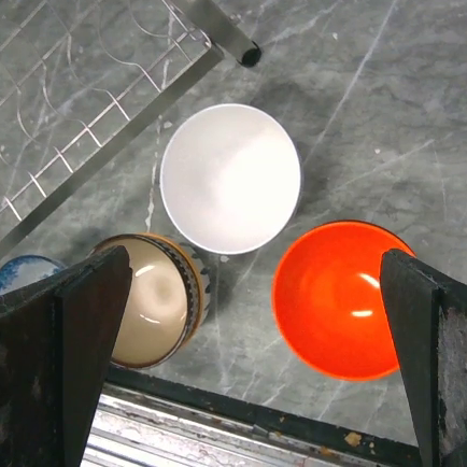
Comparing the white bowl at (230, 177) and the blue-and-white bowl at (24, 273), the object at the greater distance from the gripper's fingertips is the blue-and-white bowl.
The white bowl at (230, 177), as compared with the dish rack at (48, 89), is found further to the right in the image.
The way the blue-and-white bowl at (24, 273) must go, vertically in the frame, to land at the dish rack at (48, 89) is up.
